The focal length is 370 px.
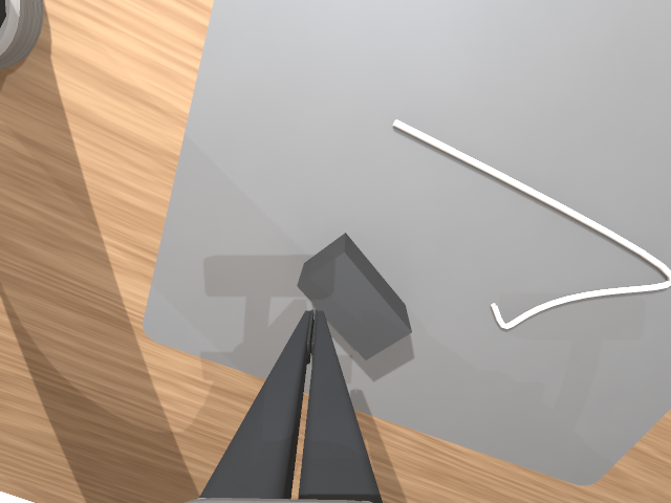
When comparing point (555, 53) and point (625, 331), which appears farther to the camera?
point (625, 331)

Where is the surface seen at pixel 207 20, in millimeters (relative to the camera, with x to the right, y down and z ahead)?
(-77, -138, 222)

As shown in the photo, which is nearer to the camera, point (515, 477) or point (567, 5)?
point (567, 5)

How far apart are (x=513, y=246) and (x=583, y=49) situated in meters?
0.126

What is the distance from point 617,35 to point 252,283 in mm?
281

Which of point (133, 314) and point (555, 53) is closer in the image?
point (555, 53)

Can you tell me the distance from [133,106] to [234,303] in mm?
154

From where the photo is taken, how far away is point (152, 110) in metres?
0.243

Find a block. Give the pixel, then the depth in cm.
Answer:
(354, 298), 24.6 cm

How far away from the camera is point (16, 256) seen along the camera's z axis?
0.948 ft

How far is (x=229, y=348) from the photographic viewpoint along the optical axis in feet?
1.024

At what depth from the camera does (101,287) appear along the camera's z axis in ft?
0.972

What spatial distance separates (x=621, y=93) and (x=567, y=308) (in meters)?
0.150

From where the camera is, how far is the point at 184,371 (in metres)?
0.324

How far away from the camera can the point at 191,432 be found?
1.153 ft

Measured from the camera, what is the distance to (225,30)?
223 millimetres

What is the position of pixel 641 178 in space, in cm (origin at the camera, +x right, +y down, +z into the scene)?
(20.0, -4.8, 24.4)

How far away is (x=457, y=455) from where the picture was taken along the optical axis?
34.6 centimetres
